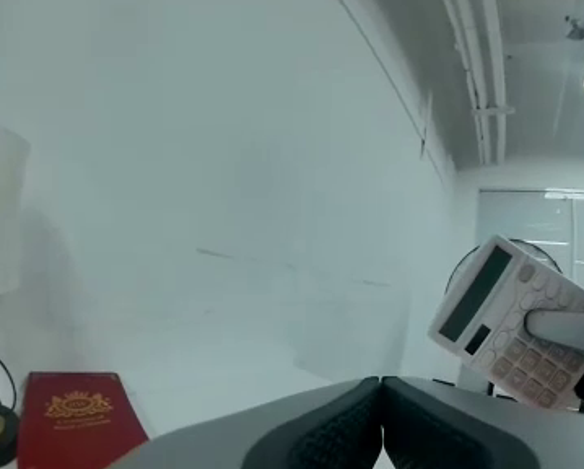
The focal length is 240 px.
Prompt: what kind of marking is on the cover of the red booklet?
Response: it has a gold crest with small gold lettering under it.

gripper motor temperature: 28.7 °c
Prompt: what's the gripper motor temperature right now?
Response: the gripper motor is at 28.7 °c.

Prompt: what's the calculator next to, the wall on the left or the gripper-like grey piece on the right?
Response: it's next to the grey piece on the right, which overlaps part of it.

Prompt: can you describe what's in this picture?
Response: a wrist camera looks past dark gripper fingers at a pale wall, with a dark red booklet at the lower left and a light-coloured calculator tilted on the right.

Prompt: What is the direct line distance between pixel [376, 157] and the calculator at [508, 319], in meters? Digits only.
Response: 1.052

